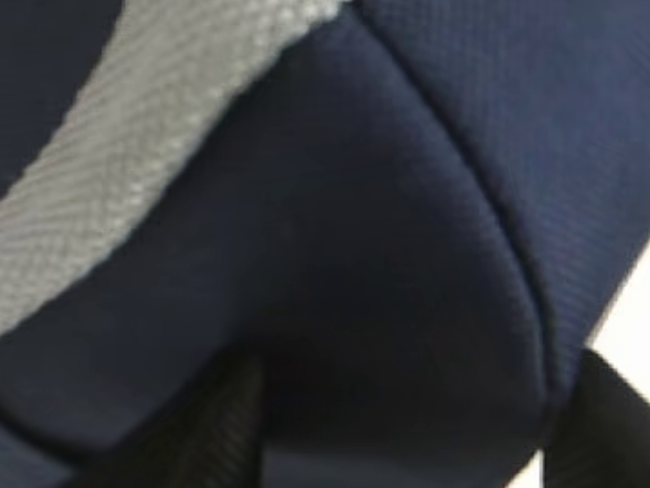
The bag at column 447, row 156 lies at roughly 9.3 cm from the camera.
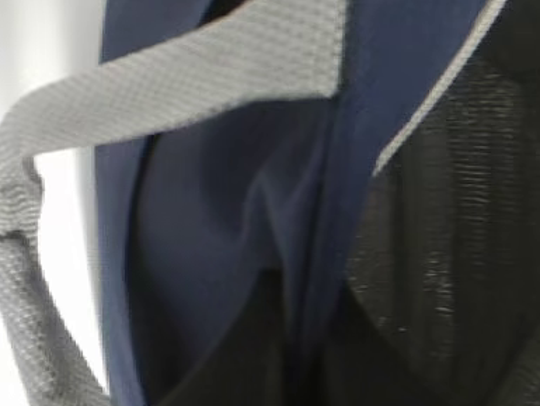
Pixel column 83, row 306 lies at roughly 32.1 cm from the camera.
